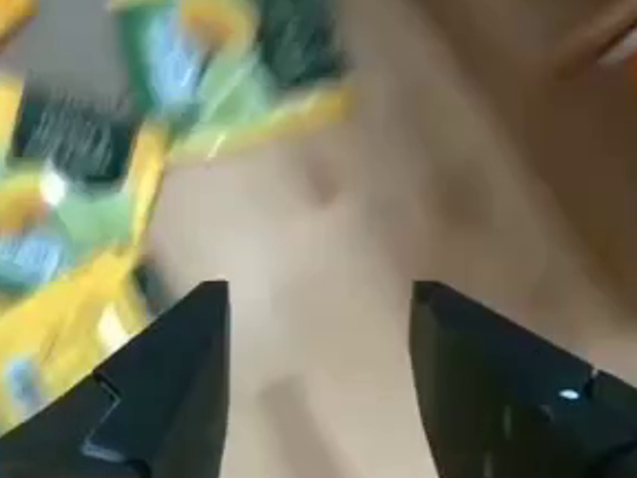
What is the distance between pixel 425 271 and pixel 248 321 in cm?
6.2

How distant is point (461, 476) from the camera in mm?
92

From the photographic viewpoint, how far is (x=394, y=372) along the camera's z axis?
24.2 centimetres

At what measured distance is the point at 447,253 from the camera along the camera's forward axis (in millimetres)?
240

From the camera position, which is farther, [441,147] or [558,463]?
[441,147]

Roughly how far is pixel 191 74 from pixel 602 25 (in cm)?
13.0

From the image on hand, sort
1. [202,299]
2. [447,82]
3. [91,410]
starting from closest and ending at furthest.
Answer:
1. [91,410]
2. [202,299]
3. [447,82]

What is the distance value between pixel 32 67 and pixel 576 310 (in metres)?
0.207

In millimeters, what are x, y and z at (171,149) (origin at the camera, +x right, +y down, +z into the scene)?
(-52, -31, 248)

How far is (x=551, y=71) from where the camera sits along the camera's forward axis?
0.197m

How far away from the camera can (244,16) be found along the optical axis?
0.243 metres

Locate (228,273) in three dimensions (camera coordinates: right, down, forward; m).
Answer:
(-0.031, 0.012, 0.249)

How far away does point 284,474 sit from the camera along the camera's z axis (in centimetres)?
24.7

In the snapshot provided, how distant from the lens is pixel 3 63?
258 mm

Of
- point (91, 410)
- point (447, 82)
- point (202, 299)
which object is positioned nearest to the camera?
point (91, 410)

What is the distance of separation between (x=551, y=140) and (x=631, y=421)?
152mm

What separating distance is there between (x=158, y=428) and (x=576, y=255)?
0.644ft

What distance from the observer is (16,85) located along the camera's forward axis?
251 millimetres

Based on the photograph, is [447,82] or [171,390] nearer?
[171,390]

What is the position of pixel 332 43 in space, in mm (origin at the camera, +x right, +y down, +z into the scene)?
(5, -66, 241)

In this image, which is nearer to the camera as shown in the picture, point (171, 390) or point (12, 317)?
point (171, 390)

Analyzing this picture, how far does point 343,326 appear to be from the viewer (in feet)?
0.802

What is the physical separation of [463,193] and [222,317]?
0.526ft
